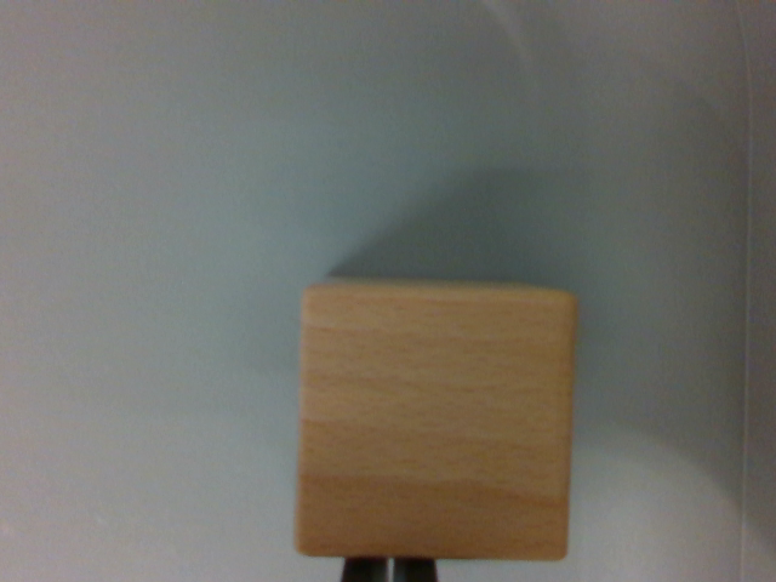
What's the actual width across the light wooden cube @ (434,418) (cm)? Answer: 4.3 centimetres.
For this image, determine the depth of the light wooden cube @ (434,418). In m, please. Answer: 0.116 metres.
